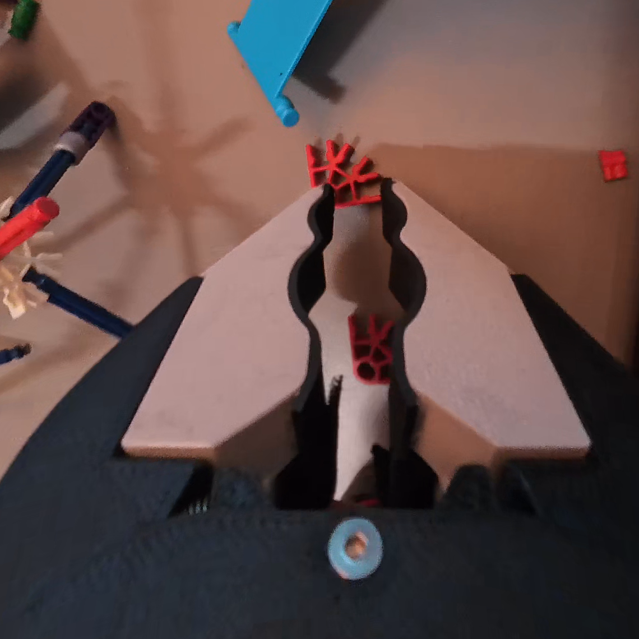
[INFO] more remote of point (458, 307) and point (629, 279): Point (629, 279)
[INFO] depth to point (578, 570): 2 inches
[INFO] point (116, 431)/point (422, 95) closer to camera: Point (116, 431)
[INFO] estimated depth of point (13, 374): 9 inches
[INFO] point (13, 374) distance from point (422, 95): 8 inches
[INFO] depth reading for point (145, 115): 7 inches
